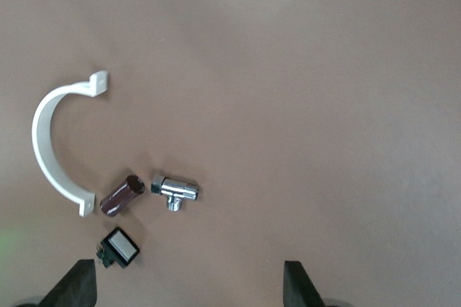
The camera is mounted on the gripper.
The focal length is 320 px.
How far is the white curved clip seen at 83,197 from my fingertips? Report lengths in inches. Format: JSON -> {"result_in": 12.7}
